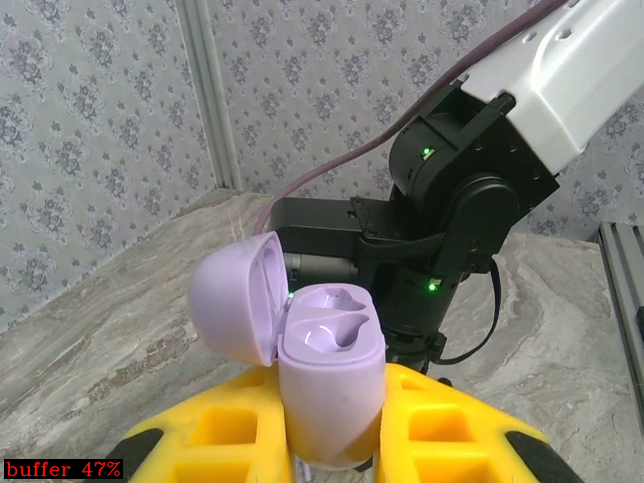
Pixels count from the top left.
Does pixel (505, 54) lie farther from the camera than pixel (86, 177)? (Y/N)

N

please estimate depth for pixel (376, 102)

I'd say 27.2 inches.

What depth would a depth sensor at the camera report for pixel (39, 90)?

About 20.6 inches from the camera.

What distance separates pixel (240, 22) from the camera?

The depth is 28.0 inches.

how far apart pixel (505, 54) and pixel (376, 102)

Around 19.9 inches.

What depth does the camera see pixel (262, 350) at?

About 2.7 inches.

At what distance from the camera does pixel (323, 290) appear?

I'd estimate 3.7 inches.

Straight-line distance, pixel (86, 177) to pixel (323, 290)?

Approximately 25.2 inches.

